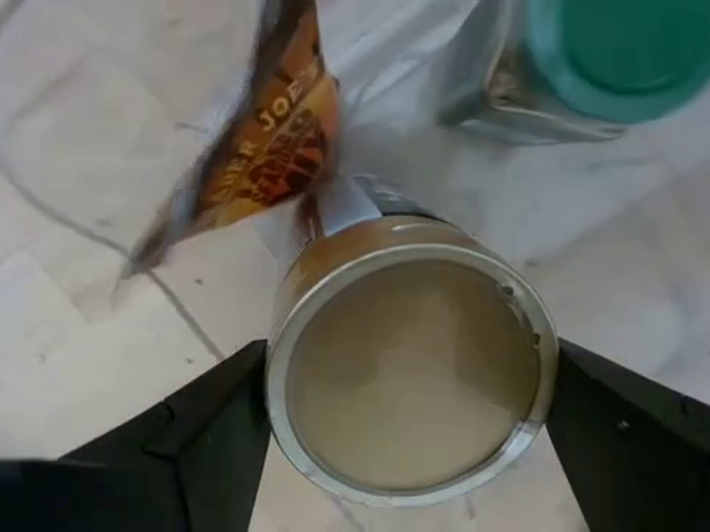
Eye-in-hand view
foreground pick, the tan-lidded spice jar located at x=411, y=373 vs the spot at x=145, y=274: The tan-lidded spice jar located at x=411, y=373.
distance between the spot at x=391, y=268 and the tan-lidded spice jar located at x=411, y=373: 22 millimeters.
the spot at x=613, y=473 depth: 75 millimeters.
distance from the spot at x=595, y=376 to the spot at x=456, y=436: 31 millimeters.
distance between the spot at x=56, y=84 and the spot at x=624, y=457: 241 millimeters.
camera range to the spot at x=56, y=84: 206 millimeters.
